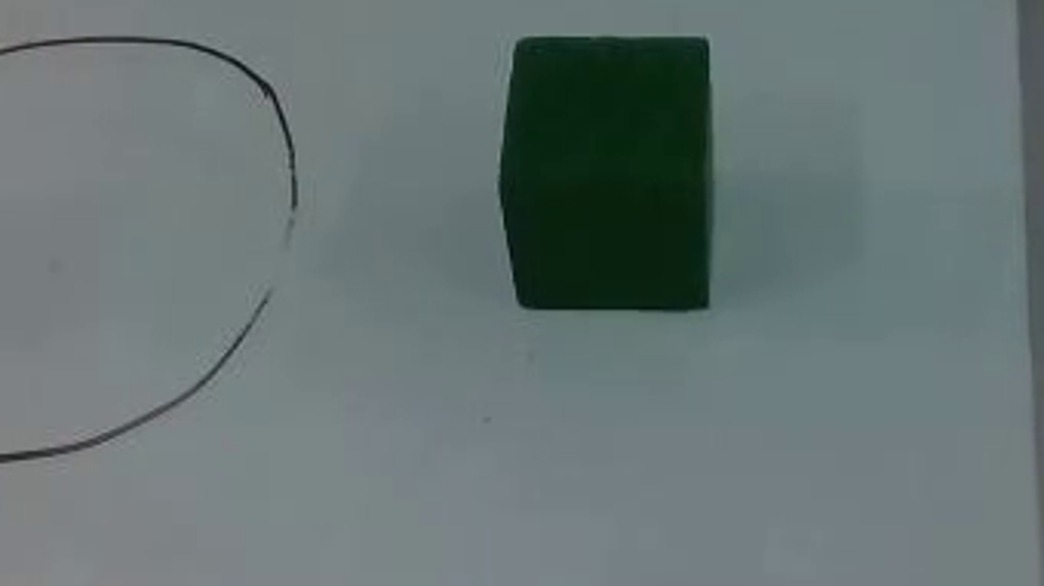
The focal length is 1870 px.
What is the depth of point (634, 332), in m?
0.464
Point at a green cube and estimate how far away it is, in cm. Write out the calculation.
Pixel: (609, 173)
Opposite edges: (607, 38), (607, 308)
Size in the image = 308 - 38 = 270 px
Real size: about 6.7 cm
Distance from the camera = focal length * real size / size in the image = 1870 * 6.7 / 270 = 46.4 cm
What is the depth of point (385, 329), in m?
0.471
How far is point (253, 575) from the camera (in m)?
0.430
